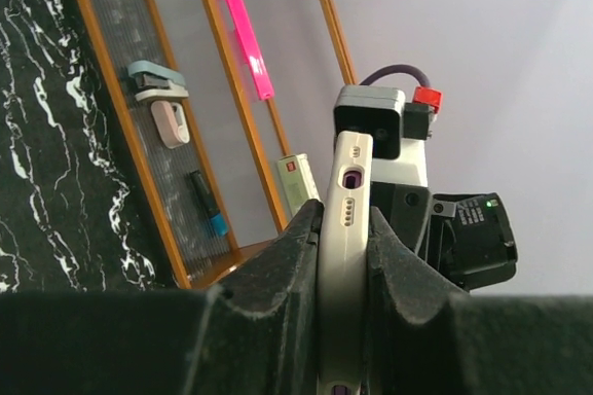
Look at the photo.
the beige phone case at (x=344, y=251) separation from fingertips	4.3cm
